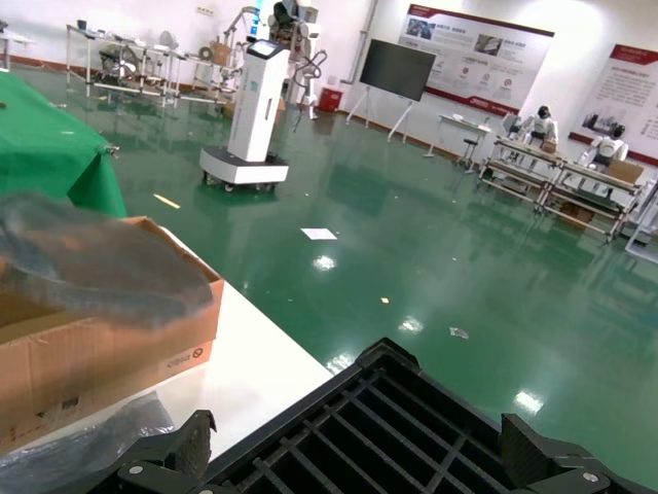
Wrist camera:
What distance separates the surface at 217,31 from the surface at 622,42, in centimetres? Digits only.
588.6

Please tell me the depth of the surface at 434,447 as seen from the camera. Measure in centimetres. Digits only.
50.4

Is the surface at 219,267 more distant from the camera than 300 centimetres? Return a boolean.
False

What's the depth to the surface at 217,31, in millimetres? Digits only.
6386

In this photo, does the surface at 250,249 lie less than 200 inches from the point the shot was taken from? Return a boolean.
True

